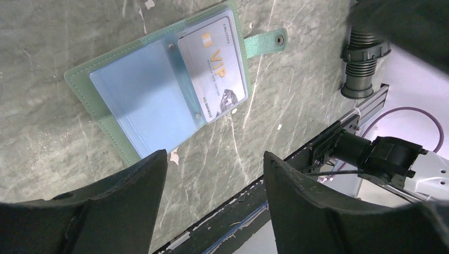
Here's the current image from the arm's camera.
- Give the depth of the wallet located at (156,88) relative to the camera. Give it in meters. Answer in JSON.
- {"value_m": 0.188}
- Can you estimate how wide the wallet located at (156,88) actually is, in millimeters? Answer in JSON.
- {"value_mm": 97}
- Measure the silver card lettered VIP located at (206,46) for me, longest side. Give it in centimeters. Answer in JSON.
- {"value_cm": 8.5}
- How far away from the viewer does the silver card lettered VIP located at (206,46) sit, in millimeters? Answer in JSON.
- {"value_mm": 201}
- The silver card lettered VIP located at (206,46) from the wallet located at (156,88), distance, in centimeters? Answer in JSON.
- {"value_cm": 5.8}
